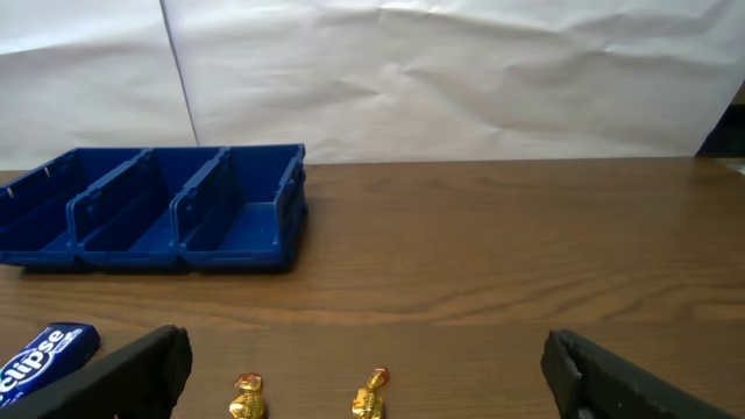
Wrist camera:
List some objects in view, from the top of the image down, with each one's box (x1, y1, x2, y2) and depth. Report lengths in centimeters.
- blue plastic bin: [173, 145, 307, 267], 49.6 cm
- blue plastic bin: [68, 148, 220, 267], 41.8 cm
- blue plastic bin: [0, 149, 141, 265], 41.2 cm

